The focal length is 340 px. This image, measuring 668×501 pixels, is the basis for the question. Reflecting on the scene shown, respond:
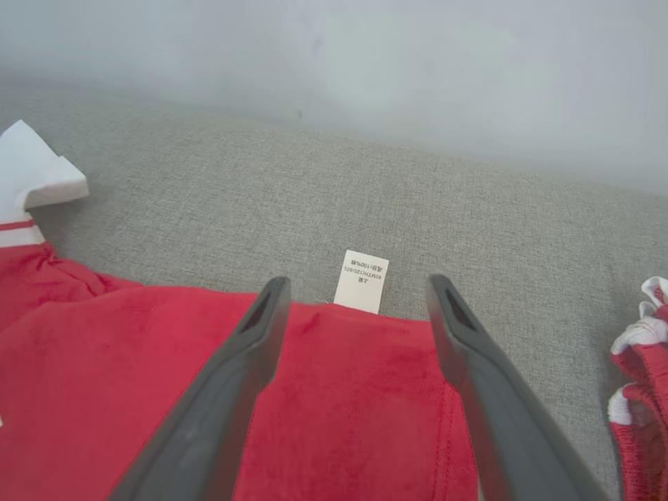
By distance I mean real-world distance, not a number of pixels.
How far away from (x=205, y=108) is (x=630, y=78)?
47.5cm

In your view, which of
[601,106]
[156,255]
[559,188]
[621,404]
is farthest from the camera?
[601,106]

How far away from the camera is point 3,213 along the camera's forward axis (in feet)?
0.768

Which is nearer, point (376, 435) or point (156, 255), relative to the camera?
point (376, 435)

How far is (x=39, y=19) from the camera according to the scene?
420mm

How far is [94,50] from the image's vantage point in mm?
439

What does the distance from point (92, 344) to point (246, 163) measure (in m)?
0.152

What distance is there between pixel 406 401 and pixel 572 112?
0.356m

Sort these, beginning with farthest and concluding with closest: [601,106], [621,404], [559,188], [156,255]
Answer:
[601,106], [559,188], [156,255], [621,404]

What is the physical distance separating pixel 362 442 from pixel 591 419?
121 millimetres

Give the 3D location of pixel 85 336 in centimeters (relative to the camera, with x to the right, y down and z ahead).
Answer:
(-12.8, 4.5, 18.6)

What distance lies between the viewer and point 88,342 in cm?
18.5

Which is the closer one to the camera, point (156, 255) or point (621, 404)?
point (621, 404)

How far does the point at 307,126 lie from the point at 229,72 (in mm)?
104

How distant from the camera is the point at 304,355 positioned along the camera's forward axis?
17.8 centimetres

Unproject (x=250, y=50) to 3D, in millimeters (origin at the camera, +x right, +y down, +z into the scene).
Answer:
(-88, -213, 390)

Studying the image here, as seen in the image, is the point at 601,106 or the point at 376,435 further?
the point at 601,106

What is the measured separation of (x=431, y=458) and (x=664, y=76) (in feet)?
1.300

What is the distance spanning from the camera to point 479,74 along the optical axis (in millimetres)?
342

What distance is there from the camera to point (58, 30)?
0.428 meters

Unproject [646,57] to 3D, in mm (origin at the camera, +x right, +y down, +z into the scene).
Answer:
(281, -176, 283)

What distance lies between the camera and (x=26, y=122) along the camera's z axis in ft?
0.966

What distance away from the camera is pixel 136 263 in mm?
213
